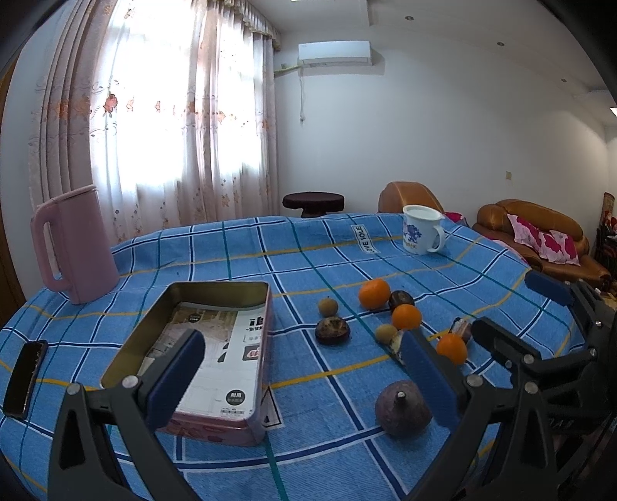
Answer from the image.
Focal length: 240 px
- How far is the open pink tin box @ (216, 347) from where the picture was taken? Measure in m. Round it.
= 0.25
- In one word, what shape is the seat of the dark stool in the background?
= Round
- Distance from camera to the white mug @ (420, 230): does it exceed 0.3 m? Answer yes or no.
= yes
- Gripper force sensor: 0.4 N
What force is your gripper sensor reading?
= My gripper force sensor reads 0.4 N.
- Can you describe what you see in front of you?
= I see a room with a curtained window and brown sofas, and in front of me a surface covered with a blue checked cloth holding a pink pitcher, an open tin, a mug and various fruits.
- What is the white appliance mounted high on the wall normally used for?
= It is used for cooling or heating the air in a room.
